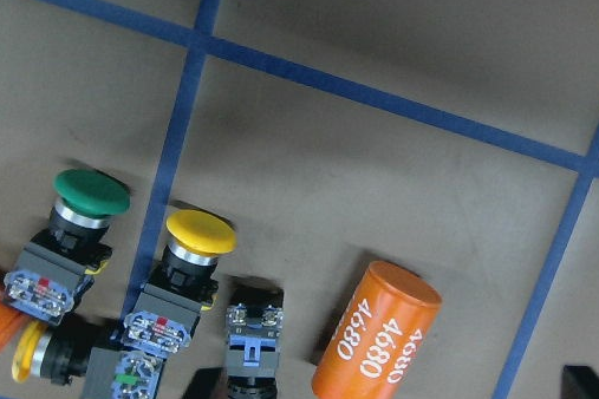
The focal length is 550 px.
- To make the orange cylinder at pixel (394, 306) bump the yellow-capped button at pixel (202, 234) by a sideways shove, should the shove go rightward or leftward, as the camera sees it?
- leftward
- Suppose a robot must pull the orange cylinder at pixel (394, 306), not push it, so it lines up with the image centre. Which side of the orange cylinder at pixel (394, 306) should the gripper hold, left or right?
- left
- Moving the center of a region of interest from the green-capped button at pixel (89, 193) over to the yellow-capped button at pixel (202, 234), is the horizontal move to the right or left?
- right
